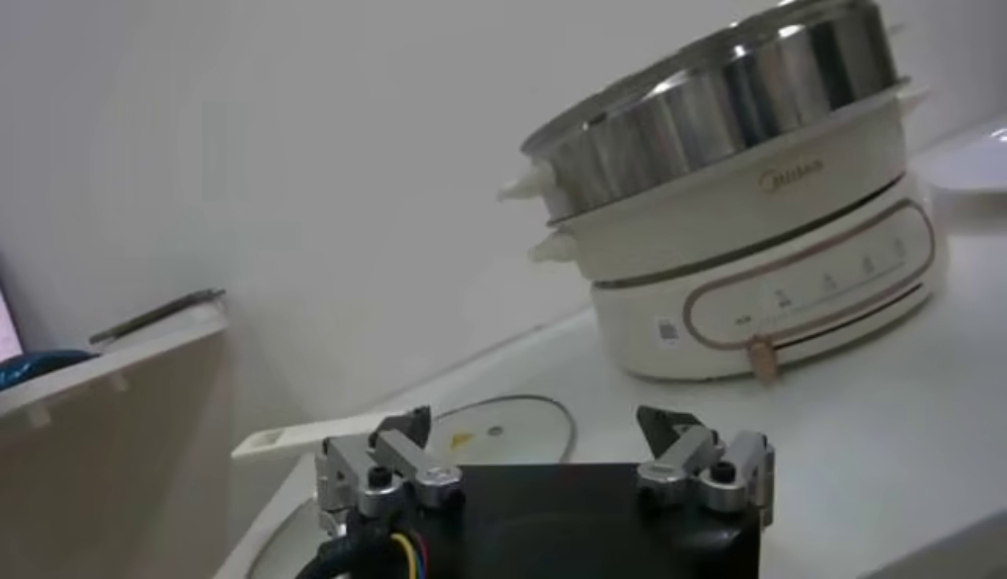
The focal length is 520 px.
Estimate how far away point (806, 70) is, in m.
0.30
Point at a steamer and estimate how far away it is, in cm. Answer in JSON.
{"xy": [710, 109], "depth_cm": 31.2}
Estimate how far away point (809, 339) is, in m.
0.32
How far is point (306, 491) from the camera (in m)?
0.55
